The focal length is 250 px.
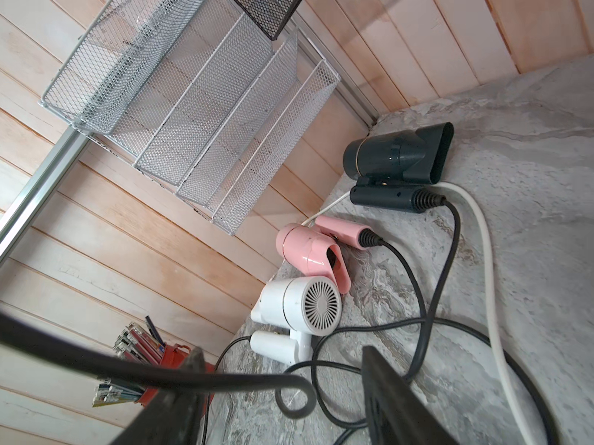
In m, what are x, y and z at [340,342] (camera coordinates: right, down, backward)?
(0.052, 0.135, -0.305)

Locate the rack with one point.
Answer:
(190, 101)

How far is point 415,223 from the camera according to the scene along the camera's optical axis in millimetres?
317

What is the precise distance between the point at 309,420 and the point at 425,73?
0.528 meters

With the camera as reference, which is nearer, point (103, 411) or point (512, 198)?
point (512, 198)

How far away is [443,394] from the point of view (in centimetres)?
20.4

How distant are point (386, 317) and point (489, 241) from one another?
0.120m

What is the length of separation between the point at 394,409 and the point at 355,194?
1.140 feet

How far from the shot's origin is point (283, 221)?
22.68 inches

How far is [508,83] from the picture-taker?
32.7 cm

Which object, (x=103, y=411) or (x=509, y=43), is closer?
(x=509, y=43)

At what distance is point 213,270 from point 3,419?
449 mm

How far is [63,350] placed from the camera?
2.00 inches

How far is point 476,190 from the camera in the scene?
0.278m

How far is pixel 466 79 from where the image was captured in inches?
15.93

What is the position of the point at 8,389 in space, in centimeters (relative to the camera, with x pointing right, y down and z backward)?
(-53.4, 29.0, -43.6)

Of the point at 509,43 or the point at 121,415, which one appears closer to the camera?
the point at 509,43

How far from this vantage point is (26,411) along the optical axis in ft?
1.479
